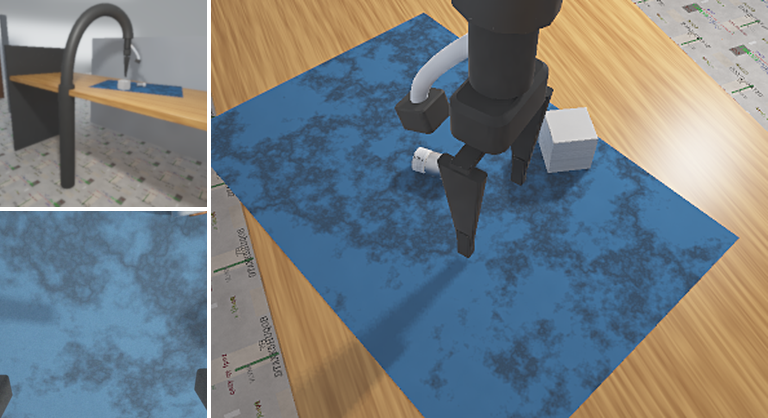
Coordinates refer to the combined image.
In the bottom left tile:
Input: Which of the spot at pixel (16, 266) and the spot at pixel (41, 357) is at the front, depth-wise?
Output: the spot at pixel (16, 266)
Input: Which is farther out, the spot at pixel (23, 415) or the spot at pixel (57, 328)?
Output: the spot at pixel (23, 415)
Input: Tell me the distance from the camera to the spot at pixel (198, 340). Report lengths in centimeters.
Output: 15.7 cm
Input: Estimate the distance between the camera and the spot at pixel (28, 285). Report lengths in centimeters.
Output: 13.7 cm
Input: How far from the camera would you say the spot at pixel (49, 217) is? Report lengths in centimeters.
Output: 12.4 cm
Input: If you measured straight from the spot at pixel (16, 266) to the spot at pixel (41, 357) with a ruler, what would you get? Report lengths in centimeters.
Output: 6.4 cm
